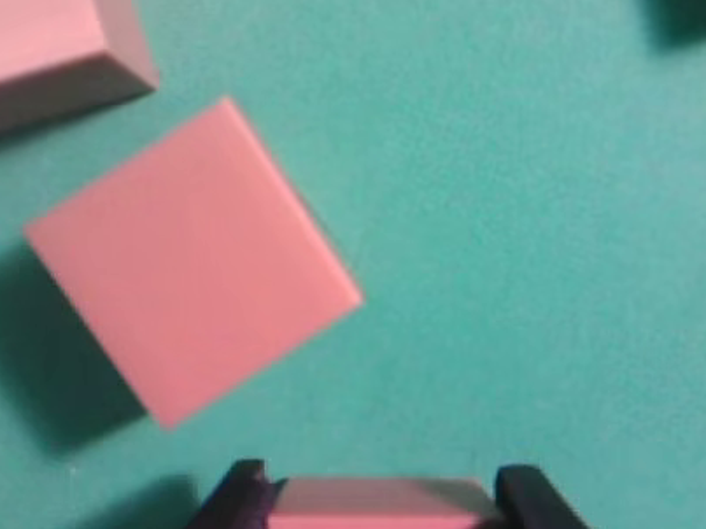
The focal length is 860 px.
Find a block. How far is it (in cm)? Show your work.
Location: (191, 258)
Endpoints: (127, 163), (262, 368)
Size in pixels = sqrt((262 - 127)^2 + (368 - 163)^2) = 245 px
Real size: about 2.9 cm
Depth = focal length * real size / size in pixels = 860 * 2.9 / 245 = 10.2 cm
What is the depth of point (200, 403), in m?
0.104
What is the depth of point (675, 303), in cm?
13.7
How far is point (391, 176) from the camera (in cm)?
13.3
